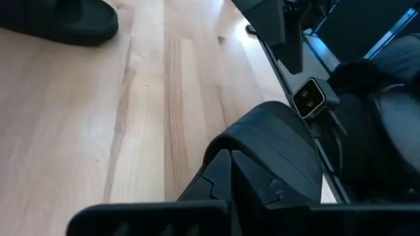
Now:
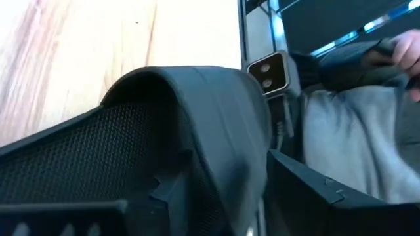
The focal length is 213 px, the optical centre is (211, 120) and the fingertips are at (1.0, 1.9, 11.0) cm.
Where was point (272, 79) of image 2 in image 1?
[312, 100]
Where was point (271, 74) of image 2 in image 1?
[310, 96]
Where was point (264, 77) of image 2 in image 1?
[306, 100]
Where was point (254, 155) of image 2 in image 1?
[305, 158]
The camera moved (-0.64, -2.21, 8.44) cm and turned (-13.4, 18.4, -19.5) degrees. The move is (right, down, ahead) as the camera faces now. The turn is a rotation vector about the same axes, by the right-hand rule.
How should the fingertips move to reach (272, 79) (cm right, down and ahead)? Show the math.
Same point in image 1: (312, 100)
Lens distortion: small
Without the rotation = (312, 100) rotated by (13.4, -18.4, 19.5) degrees = (249, 75)
Disparity in x = 249 - 272 = -23 px
Pixels from centre = 249 - 211 = 38 px
Depth = (focal length * move right - pixels from centre * move ahead) / disparity = (213 * (-0.64) - 38 * 8.44) / (-23) = (-136.32 - 320.72) / (-23) = -457.04 / (-23) = 19.9 cm
Right of the camera = (x - centre x) * depth / focal length = (272 - 211) * 19.9 / 213 = 5.7 cm
Down from the camera = (y - centre y) * depth / focal length = (79 - 120) * 19.9 / 213 = -3.8 cm
From the fingertips = (right, down, depth) - fingertips = (5.7, -3.8, 19.9) - (1.0, 1.9, 11.0) = (4.7, -5.7, 8.9) cm
Between the fingers? no
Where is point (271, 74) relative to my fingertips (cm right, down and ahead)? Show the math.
Same point in image 1: (310, 96)
Lens distortion: small
Without the rotation = (310, 96) rotated by (13.4, -18.4, 19.5) degrees = (249, 71)
Disparity in x = 249 - 271 = -22 px
Pixels from centre = 249 - 211 = 38 px
Depth = (focal length * move right - pixels from centre * move ahead) / disparity = (213 * (-0.64) - 38 * 8.44) / (-22) = (-136.32 - 320.72) / (-22) = -457.04 / (-22) = 20.8 cm
Right of the camera = (x - centre x) * depth / focal length = (271 - 211) * 20.8 / 213 = 5.9 cm
Down from the camera = (y - centre y) * depth / focal length = (74 - 120) * 20.8 / 213 = -4.5 cm
From the fingertips = (right, down, depth) - fingertips = (5.9, -4.5, 20.8) - (1.0, 1.9, 11.0) = (4.9, -6.4, 9.8) cm
Between the fingers? no
